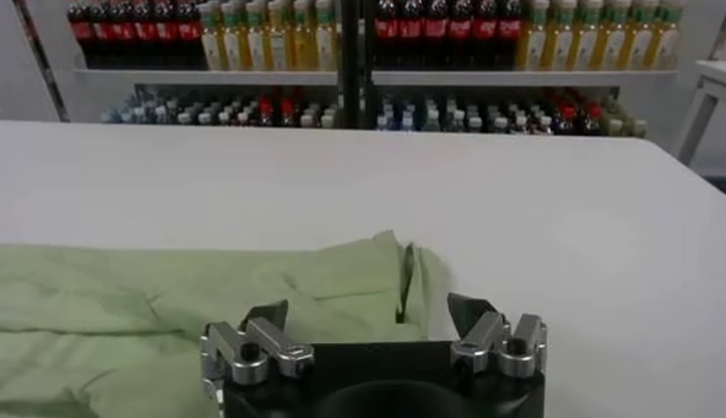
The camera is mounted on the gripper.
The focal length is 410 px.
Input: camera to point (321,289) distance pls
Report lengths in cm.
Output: 32.6 cm.
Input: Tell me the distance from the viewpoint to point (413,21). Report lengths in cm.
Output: 118.8 cm.
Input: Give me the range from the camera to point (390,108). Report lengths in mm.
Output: 1409 mm.
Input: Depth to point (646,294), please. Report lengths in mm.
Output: 320 mm.
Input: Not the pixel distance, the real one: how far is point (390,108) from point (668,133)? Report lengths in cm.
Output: 91.3 cm.
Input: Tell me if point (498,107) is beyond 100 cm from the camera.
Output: Yes.
